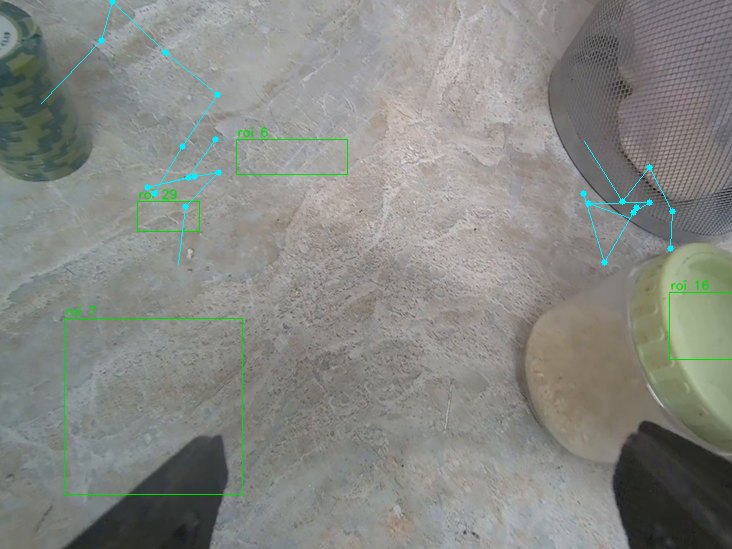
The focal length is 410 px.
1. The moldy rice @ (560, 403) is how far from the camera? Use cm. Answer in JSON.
{"estimate_cm": 21.5}
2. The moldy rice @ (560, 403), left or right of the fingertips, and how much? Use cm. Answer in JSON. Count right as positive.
{"right_cm": 7.4}
